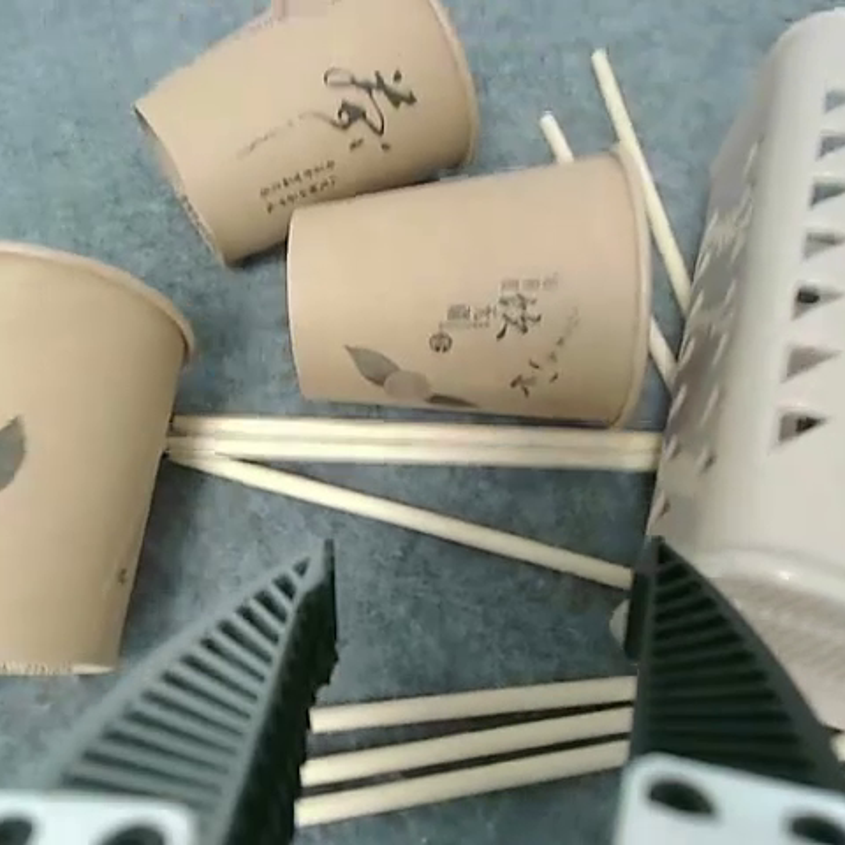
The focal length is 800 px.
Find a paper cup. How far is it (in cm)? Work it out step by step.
Position in the image: (9, 458)
Edges: (9, 671), (38, 247)
Span in pixels = √((38 − 9)² + (671 − 247)²) = 425 px
True span ≈ 7.9 cm
Distance from the camera = focal length × true span ÷ span in pixels = 800 × 7.9 ÷ 425 = 14.9 cm
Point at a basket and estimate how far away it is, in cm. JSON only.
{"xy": [835, 352], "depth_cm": 15.9}
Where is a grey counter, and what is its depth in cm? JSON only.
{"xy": [9, 106], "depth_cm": 23.1}
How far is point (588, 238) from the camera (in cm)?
17.2
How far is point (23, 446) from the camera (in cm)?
15.0
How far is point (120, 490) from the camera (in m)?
0.164
